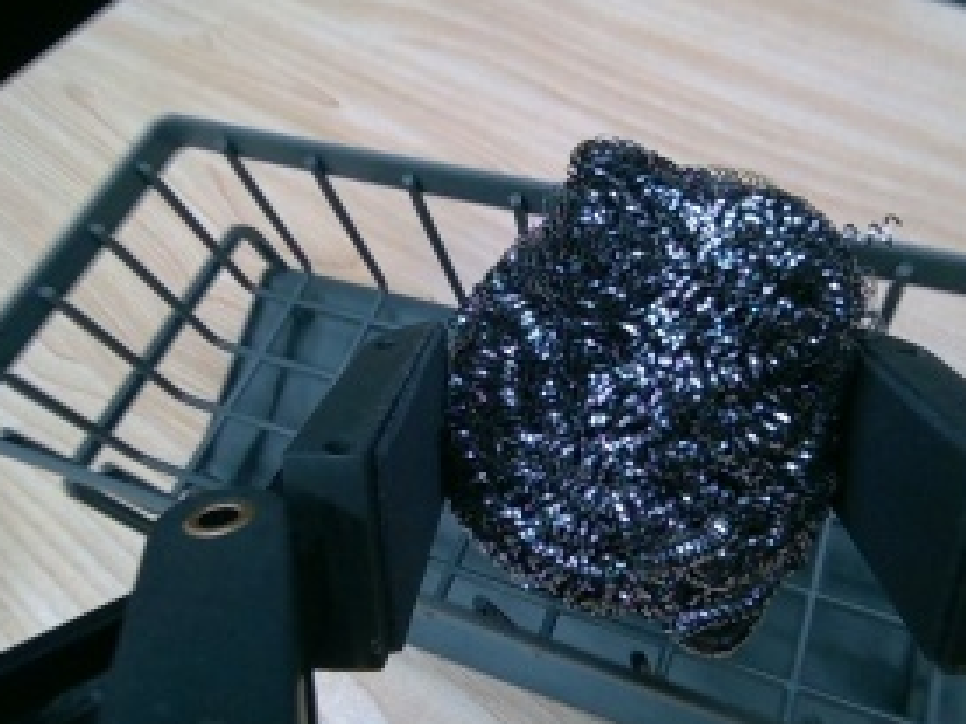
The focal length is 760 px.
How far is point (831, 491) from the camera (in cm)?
9.4
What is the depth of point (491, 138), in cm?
31.6
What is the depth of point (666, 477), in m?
0.087
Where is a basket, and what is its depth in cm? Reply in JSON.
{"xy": [260, 246], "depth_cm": 23.5}
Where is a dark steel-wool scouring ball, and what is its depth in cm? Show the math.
Pixel: (663, 320)
Opposite edges: (571, 600), (731, 174)
Size in the image = √((731 - 571)² + (600 - 174)²) = 455 px
Actual size ≈ 5.5 cm
Depth = focal length × actual size / size in the image = 760 × 5.5 / 455 = 9.2 cm
